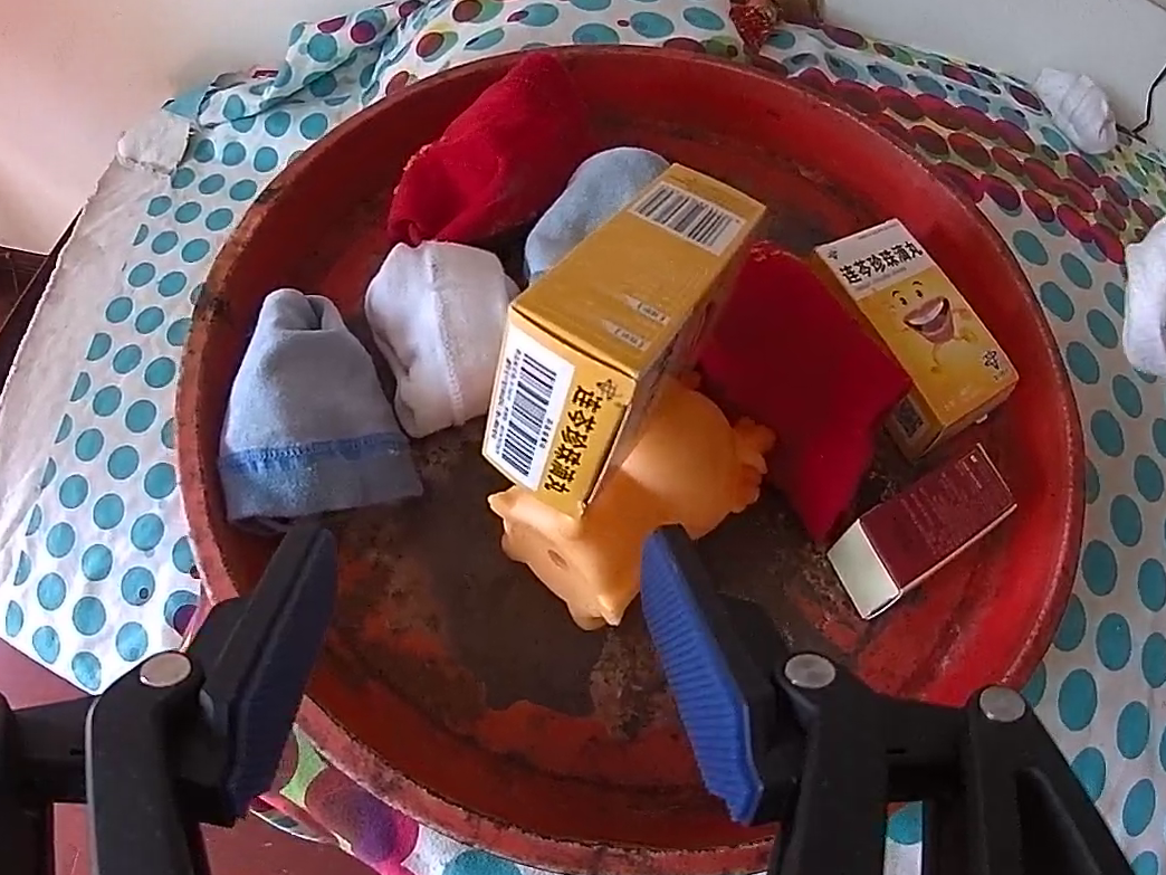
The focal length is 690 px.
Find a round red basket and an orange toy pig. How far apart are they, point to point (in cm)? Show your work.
Round red basket: pixel (1045, 475), depth ≈ 18.4 cm
Orange toy pig: pixel (655, 486), depth ≈ 18.0 cm
Gap in the image plane ≈ 15.7 cm
Depth gap = 18.4 - 18.0 = 0.4 cm
Straight-line distance = √(gap in the image plane² + depth gap²) = √(15.7² + 0.4²) = 15.7 cm
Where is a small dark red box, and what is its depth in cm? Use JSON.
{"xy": [923, 531], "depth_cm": 17.6}
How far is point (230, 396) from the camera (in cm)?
20.3
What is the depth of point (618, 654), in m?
0.192
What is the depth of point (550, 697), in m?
0.186
